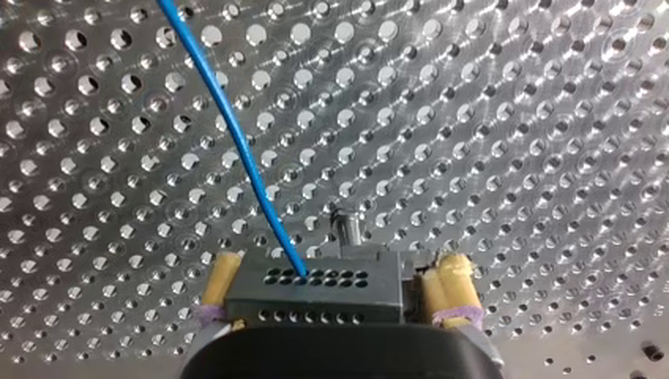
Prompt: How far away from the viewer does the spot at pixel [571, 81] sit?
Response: I'd say 23.2 centimetres.

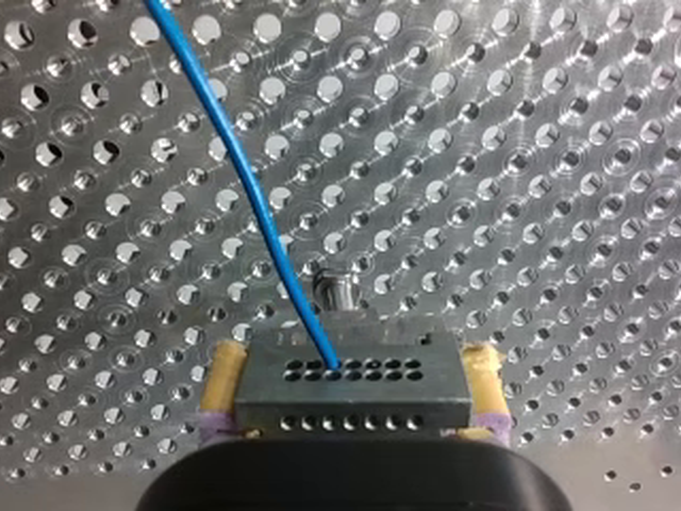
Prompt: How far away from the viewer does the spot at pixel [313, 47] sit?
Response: I'd say 21.8 centimetres.

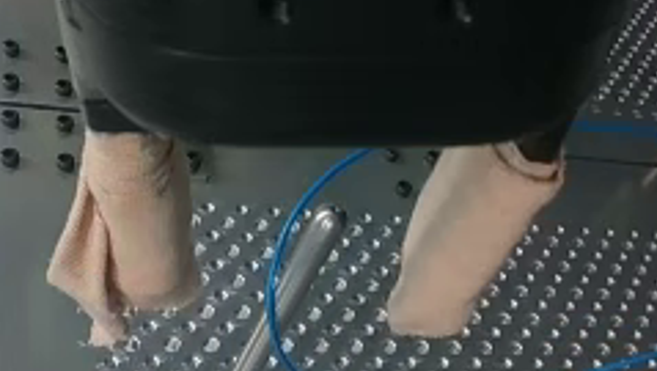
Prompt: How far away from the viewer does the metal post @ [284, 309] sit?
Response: I'd say 31.5 centimetres.

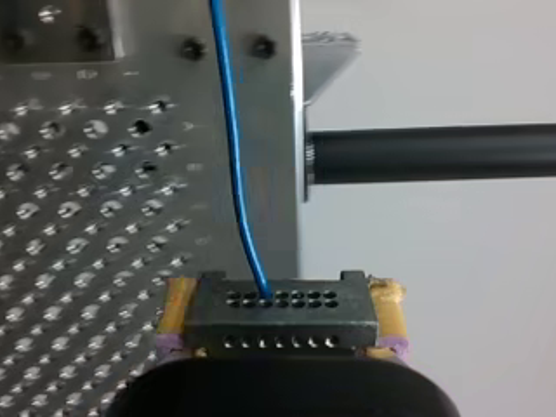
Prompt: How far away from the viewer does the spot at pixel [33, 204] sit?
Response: I'd say 25.5 centimetres.

